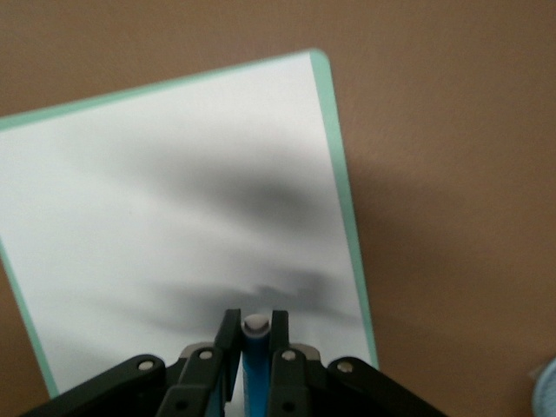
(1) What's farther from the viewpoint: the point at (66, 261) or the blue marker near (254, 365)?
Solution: The point at (66, 261) is more distant.
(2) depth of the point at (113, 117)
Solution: It's about 7.8in away.
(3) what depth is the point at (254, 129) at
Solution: Somewhere near 7.8in.
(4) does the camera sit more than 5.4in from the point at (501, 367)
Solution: yes
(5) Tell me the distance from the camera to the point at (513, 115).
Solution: Estimated at 7.6in.
